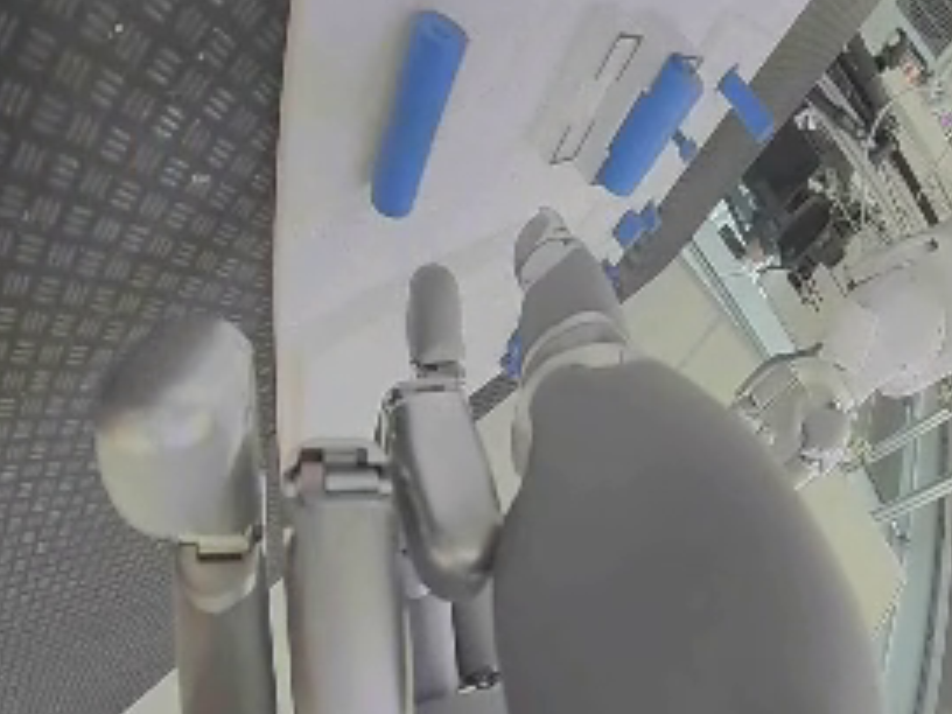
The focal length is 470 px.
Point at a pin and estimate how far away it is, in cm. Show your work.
Position in the image: (421, 110)
Edges: (391, 213), (442, 17)
Apparent size = sqrt((442 - 391)^2 + (213 - 17)^2) = 203 px
True size: about 4.8 cm
Depth = focal length * true size / apparent size = 470 * 4.8 / 203 = 11.1 cm
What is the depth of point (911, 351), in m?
0.32
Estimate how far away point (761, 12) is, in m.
0.24
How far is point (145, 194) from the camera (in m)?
0.08
